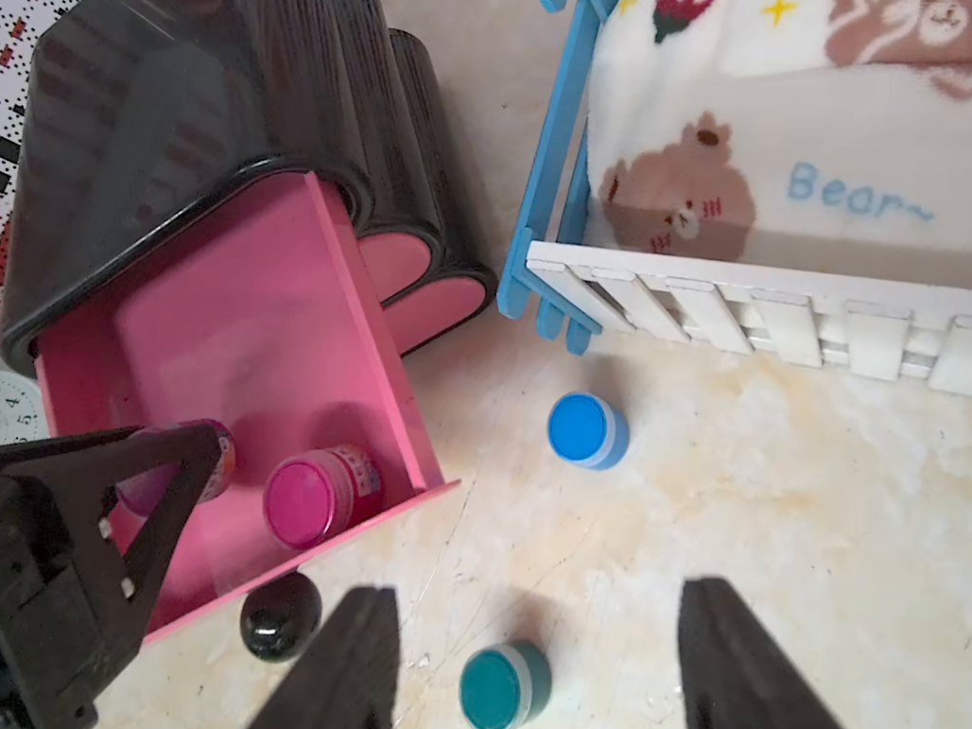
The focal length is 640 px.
How far is the round black knob beyond where the jaws currently end, along the gripper axis? Reply in plain English.
Answer: Measured along the approach axis, the fingertips are short of the round black knob by 0.10 meters.
With respect to the gripper, is the round black knob located on the left or on the right? Reply in plain English.
Answer: To center on the round black knob, the arm must translate left.
